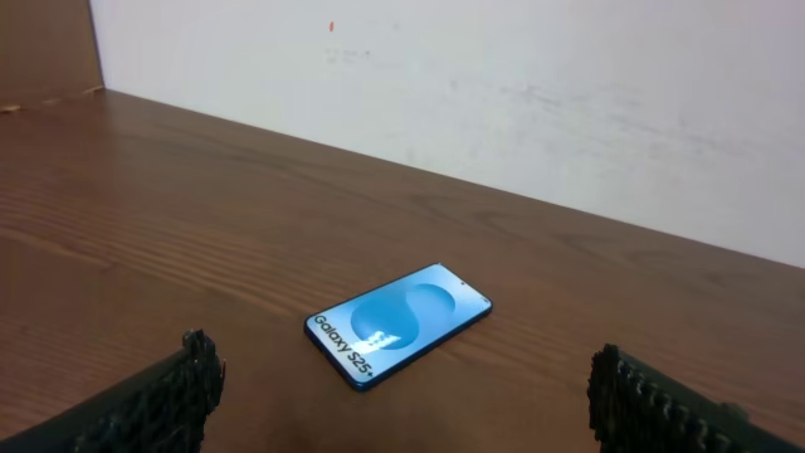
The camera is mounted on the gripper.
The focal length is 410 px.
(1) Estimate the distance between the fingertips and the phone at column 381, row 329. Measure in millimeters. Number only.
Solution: 231
